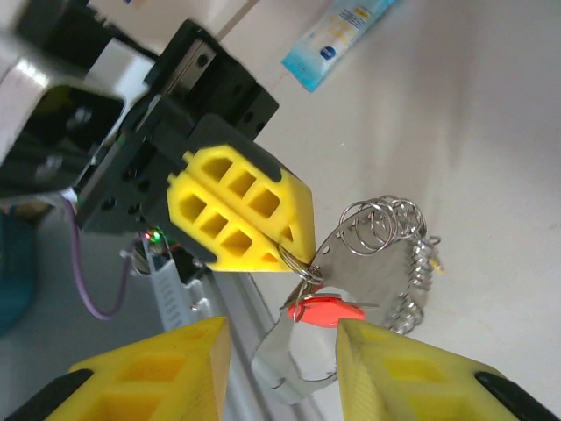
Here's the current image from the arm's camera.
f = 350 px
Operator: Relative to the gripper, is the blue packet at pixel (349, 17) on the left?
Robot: No
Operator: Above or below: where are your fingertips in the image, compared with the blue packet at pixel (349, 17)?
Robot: Below
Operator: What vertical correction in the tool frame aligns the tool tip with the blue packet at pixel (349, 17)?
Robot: Up: 3.7 inches
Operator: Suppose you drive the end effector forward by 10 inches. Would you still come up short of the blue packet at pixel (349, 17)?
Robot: Yes
